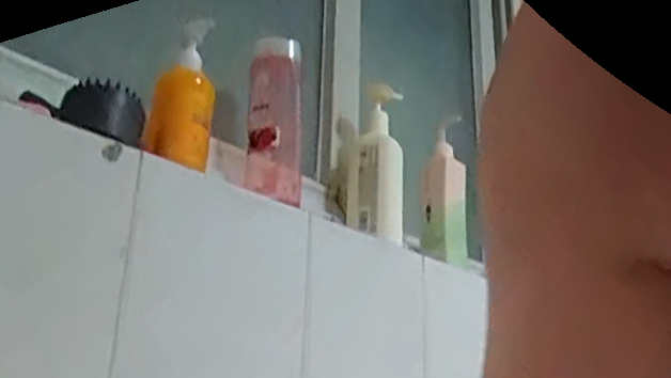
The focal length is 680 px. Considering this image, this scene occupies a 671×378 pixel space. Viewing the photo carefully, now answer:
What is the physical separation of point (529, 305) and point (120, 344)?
327 mm

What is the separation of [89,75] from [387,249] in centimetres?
41.9

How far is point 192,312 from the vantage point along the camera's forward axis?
0.589 m

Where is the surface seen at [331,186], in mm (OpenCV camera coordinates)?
(-5, -4, 934)

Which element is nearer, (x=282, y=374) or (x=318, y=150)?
(x=282, y=374)

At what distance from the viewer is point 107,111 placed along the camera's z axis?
2.025ft

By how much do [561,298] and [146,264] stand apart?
349 millimetres

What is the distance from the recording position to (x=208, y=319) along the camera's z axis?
1.969ft

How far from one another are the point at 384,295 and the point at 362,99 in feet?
1.150

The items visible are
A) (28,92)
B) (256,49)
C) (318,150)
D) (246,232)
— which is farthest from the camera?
(318,150)

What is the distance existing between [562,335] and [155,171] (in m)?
0.384

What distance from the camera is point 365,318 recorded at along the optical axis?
0.765 metres

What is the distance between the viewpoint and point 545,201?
0.312 metres

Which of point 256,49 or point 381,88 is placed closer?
point 256,49

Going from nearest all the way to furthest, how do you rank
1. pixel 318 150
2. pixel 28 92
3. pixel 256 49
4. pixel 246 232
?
pixel 28 92, pixel 246 232, pixel 256 49, pixel 318 150

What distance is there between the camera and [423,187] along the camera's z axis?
1.010 meters

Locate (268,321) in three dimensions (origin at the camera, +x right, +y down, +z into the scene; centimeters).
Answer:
(-6.4, 12.7, 64.7)

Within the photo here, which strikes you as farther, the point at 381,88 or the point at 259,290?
the point at 381,88

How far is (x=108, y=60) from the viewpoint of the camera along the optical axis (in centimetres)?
62.8

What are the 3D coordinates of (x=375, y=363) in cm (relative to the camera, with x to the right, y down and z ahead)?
(4.4, 19.4, 75.5)

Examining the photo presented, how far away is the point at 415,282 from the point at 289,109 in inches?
10.89

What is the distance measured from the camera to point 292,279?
68.6 centimetres

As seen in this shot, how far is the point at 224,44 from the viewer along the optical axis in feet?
2.479
